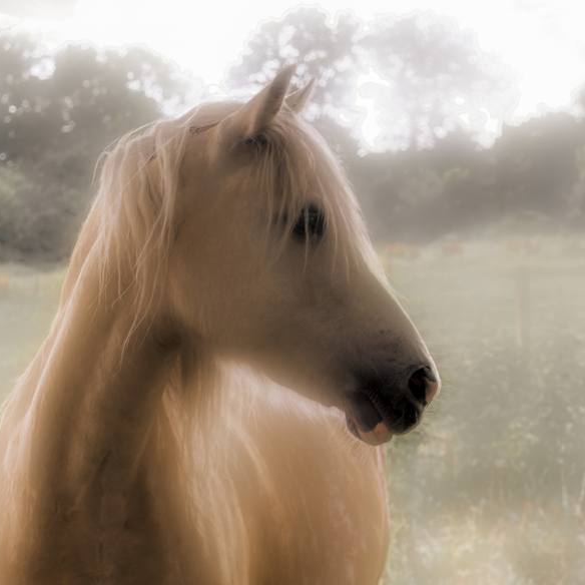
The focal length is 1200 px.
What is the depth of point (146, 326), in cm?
201.1
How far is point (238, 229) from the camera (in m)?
1.989
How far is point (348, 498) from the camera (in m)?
2.716
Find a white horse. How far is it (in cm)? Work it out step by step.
Pixel: (210, 372)
Edge pixels: (130, 580), (307, 87)
Size in pixels = sqrt((307 - 130)^2 + (580 - 87)^2) = 524 px
Physical size: about 88.0 cm
Depth = focal length * physical size / size in pixels = 1200 * 88.0 / 524 = 201.5 cm
